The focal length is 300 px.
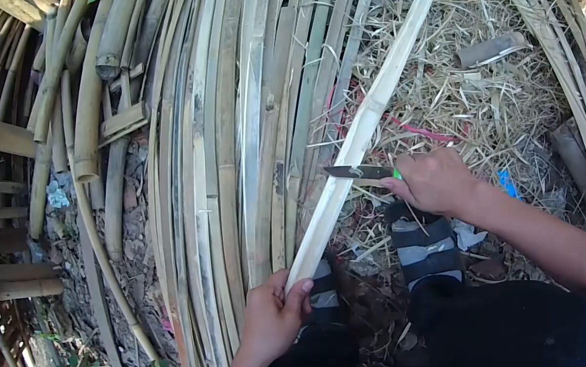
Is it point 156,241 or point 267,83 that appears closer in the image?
point 267,83

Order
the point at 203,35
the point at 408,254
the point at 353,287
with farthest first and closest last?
the point at 203,35, the point at 353,287, the point at 408,254

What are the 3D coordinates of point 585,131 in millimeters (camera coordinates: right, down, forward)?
(478, -85, 315)

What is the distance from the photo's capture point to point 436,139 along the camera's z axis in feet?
1.560

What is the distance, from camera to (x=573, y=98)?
0.327 metres

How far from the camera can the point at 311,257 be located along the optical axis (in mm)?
361

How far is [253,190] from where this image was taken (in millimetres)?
555

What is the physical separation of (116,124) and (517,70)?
2.960ft

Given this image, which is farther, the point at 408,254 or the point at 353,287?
the point at 353,287

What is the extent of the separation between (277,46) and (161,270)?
21.77 inches

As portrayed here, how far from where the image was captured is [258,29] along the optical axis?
55.0 cm

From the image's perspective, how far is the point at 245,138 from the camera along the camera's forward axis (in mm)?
560

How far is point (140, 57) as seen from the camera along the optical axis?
0.704m

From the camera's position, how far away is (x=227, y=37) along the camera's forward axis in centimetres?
58.6

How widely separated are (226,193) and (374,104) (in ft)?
1.096

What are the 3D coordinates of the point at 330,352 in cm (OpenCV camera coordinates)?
(5.9, 32.9, 51.6)

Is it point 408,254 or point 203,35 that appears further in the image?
point 203,35

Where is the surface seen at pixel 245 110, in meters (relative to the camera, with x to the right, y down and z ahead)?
(-0.095, -0.137, 0.560)

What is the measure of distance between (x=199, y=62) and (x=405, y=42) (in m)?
0.441

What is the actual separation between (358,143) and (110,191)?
27.11 inches

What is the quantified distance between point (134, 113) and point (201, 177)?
0.242 meters

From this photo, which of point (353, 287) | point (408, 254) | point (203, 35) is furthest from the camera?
point (203, 35)

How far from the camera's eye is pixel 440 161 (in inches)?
13.14
